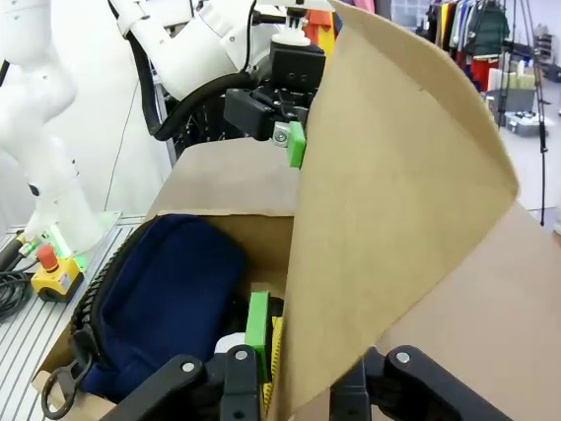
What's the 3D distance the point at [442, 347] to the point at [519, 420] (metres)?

0.103 meters

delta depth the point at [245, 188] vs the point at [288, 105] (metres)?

0.291 meters

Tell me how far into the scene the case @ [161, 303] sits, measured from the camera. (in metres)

0.285 meters

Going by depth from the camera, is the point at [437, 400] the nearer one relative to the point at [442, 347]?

yes

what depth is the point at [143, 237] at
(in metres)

0.299 meters

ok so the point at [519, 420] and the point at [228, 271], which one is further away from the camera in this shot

the point at [228, 271]

